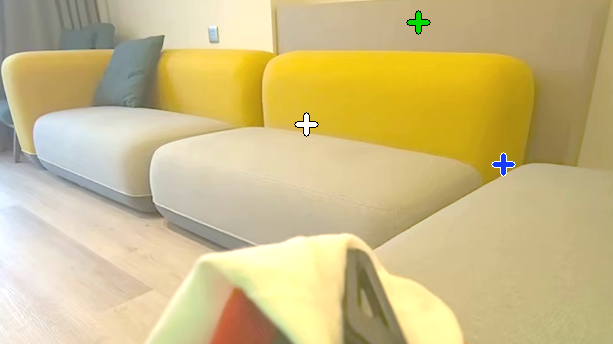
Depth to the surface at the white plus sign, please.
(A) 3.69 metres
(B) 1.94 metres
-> (B)
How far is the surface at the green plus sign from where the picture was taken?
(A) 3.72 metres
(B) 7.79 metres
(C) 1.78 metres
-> (C)
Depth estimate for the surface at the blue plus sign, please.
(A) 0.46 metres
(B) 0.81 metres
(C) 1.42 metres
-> (C)
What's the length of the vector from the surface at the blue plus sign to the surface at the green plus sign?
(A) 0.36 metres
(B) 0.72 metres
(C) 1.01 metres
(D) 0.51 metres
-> (B)
